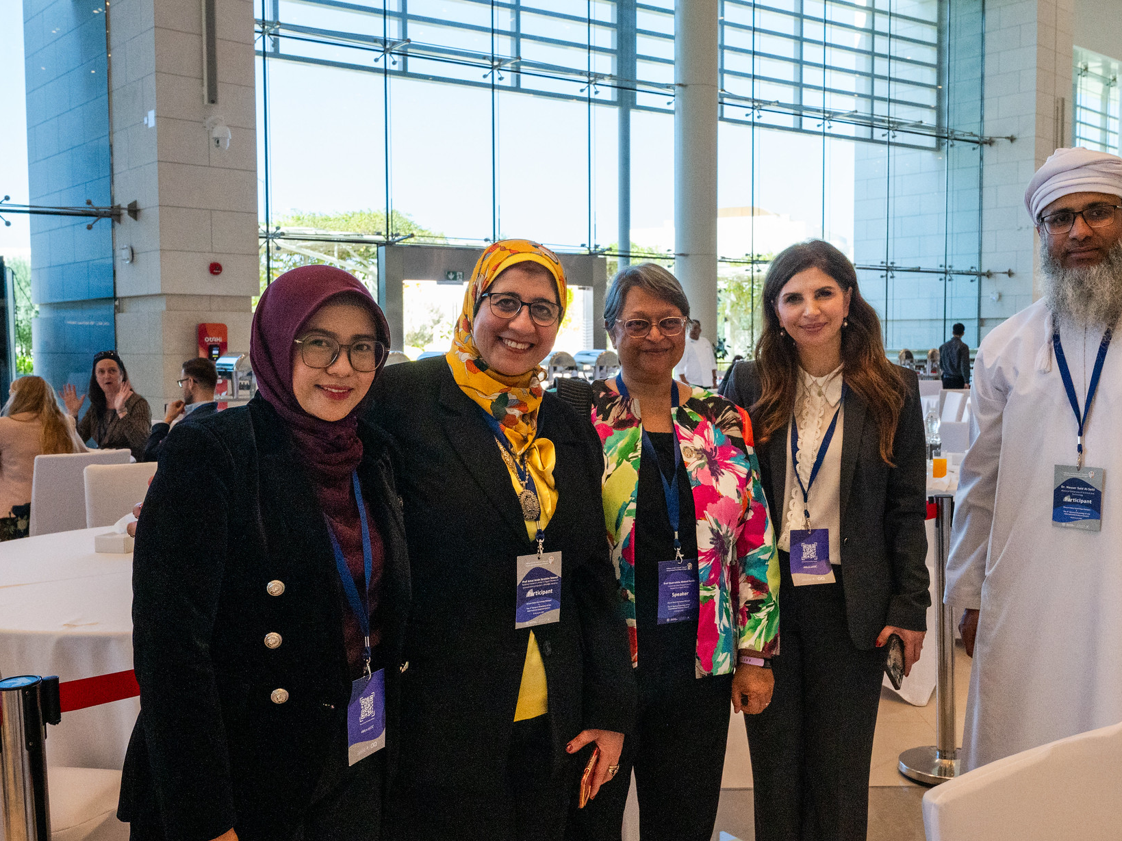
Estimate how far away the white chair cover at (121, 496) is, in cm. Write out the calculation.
Endpoints: (83, 471), (156, 471)
Physical size ≈ 29.8 cm
Apparent size = 156 - 83 = 73 px
Focal length ≈ 1000 px
Depth = focal length × physical size / apparent size = 1000 × 29.8 / 73 = 408.2 cm
